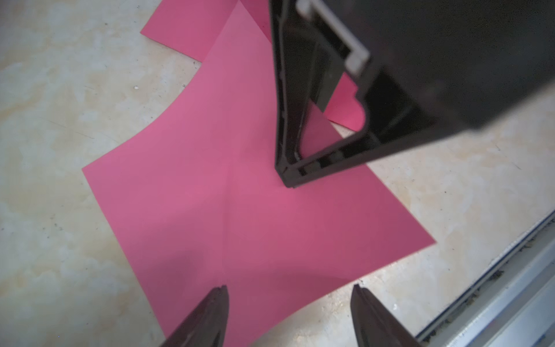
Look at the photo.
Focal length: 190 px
how far from the pink sheet seen at (209, 222) are the gripper tips right now
Reply in plain English.
=> 83 millimeters from the fingertips.
How much further along its pointing direction must the tool tip go to reach the level of the paper seen at (186, 23)? Reply in plain English.
=> The paper seen at (186, 23) is 178 millimeters ahead.
The paper seen at (186, 23) is on the left or the right of the end effector? Reply in plain English.
=> Left, I think.
